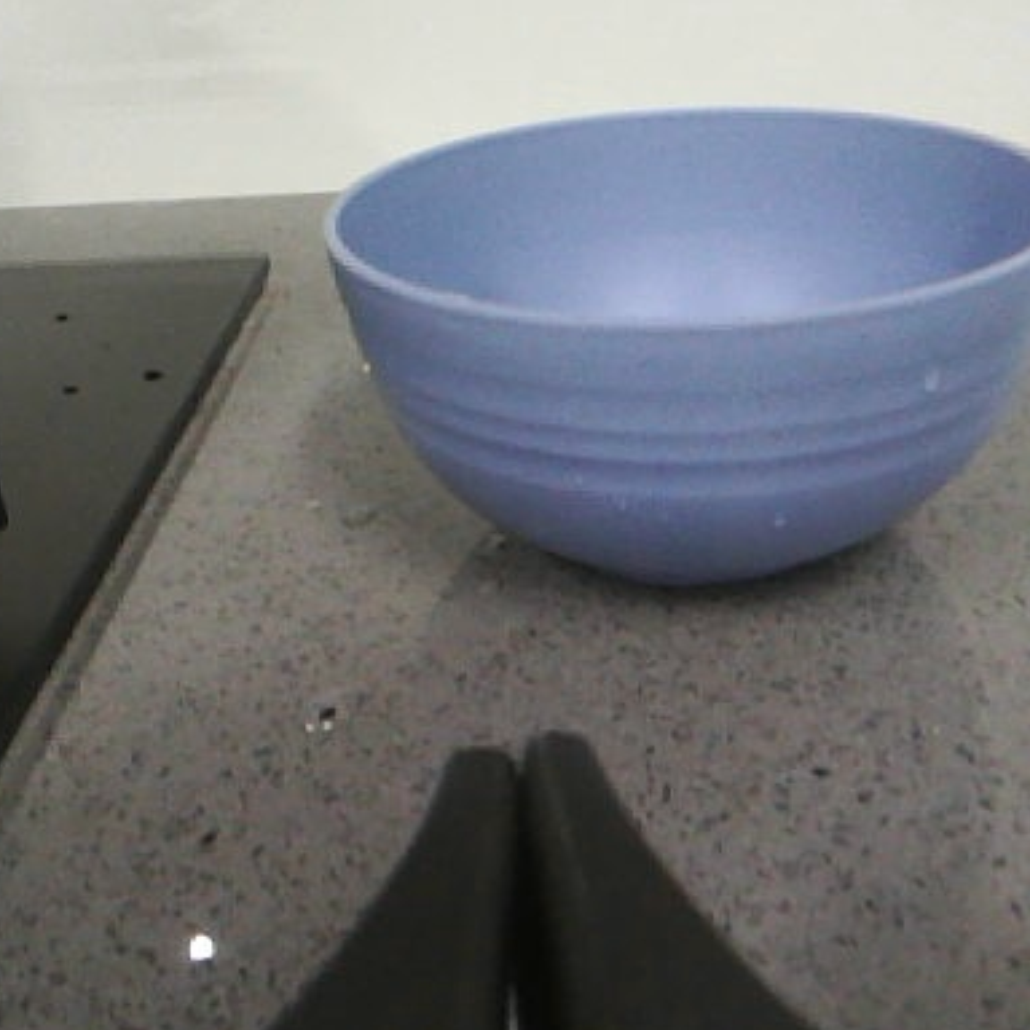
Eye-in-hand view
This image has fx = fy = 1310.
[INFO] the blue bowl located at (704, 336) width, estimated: 12 cm.
